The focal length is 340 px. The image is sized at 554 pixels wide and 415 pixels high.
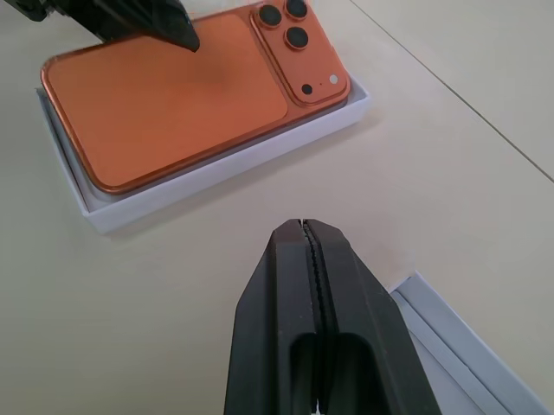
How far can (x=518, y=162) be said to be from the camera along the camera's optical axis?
226 mm

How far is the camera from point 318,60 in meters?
0.209

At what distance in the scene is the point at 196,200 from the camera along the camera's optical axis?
0.627 ft

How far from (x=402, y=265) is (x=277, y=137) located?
0.099m

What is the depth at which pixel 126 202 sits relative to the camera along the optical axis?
6.70 inches

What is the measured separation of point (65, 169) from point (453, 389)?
214 millimetres

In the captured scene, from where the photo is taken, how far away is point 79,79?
16.8 cm

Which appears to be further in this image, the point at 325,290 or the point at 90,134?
the point at 90,134

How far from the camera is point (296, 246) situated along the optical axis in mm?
77

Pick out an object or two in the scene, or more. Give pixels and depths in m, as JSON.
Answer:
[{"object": "box wall", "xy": [225, 169], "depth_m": 0.192}]

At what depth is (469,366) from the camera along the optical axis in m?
0.150

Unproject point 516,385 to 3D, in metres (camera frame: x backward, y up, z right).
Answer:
(-0.140, -0.074, 0.101)

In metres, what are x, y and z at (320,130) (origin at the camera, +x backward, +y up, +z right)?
(-0.215, 0.048, 0.030)

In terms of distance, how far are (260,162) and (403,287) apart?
4.12 inches

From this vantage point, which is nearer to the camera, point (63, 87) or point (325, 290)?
point (325, 290)

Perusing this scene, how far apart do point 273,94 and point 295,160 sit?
1.61 inches

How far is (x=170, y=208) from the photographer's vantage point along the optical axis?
18.7cm

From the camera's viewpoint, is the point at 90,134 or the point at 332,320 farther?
the point at 90,134
